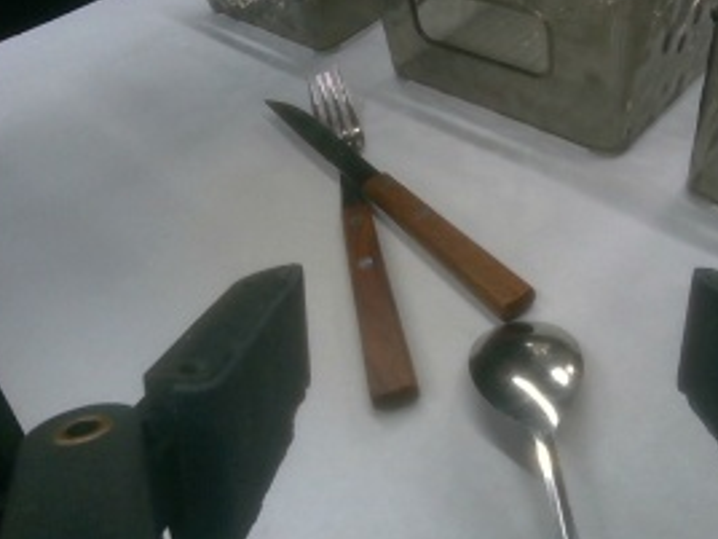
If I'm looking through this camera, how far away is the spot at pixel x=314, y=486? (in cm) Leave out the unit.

19

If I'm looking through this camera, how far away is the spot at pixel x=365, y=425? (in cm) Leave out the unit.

20

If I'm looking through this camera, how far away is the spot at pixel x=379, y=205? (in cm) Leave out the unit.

26

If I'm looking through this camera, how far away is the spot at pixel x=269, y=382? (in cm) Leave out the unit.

8

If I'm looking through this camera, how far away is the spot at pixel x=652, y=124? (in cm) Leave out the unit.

26

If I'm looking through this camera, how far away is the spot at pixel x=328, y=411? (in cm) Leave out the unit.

20

